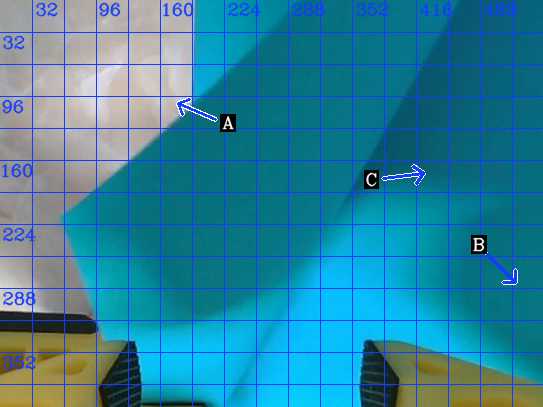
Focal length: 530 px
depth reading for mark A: 13.4 centimetres
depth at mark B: 10.0 centimetres
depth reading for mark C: 10.2 centimetres
